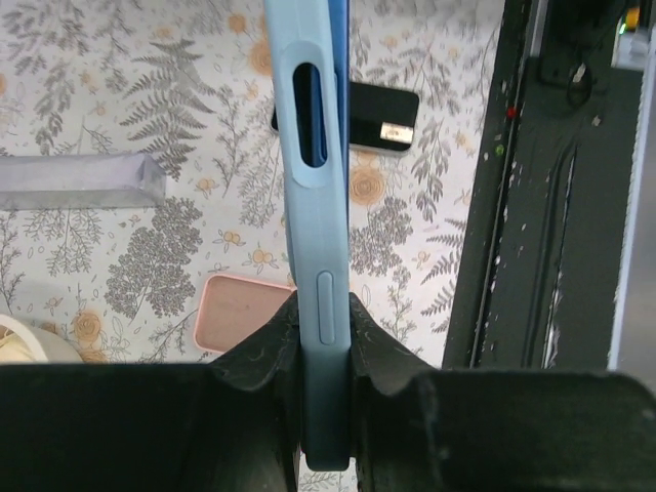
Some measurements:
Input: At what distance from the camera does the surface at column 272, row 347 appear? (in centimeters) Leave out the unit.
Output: 9.1
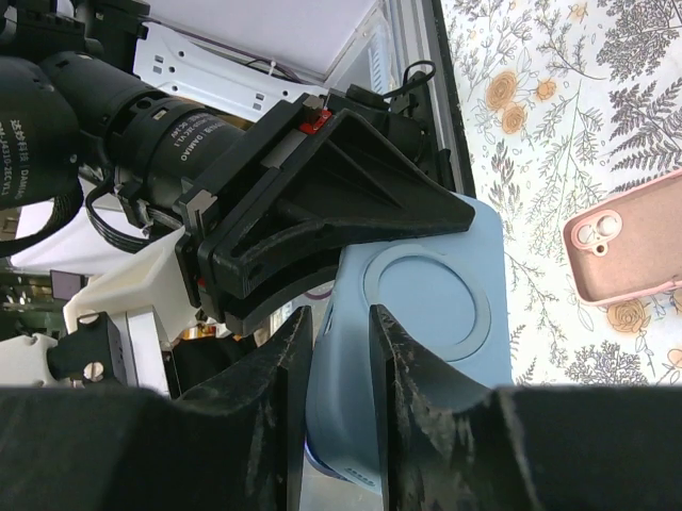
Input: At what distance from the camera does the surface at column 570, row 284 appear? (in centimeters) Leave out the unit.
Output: 34.5
